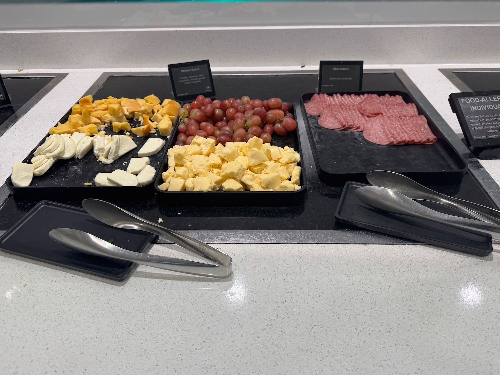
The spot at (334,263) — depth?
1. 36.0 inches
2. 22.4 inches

2. 22.4 inches

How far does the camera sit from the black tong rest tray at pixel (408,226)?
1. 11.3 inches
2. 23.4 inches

2. 23.4 inches

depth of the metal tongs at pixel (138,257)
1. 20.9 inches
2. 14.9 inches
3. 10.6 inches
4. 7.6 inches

1. 20.9 inches

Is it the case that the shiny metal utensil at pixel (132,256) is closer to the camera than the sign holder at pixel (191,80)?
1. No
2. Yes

2. Yes

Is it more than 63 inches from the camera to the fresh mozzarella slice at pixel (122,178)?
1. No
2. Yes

1. No

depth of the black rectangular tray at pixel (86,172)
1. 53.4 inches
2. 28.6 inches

2. 28.6 inches

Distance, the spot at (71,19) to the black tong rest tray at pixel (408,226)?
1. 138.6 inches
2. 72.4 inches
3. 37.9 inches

3. 37.9 inches

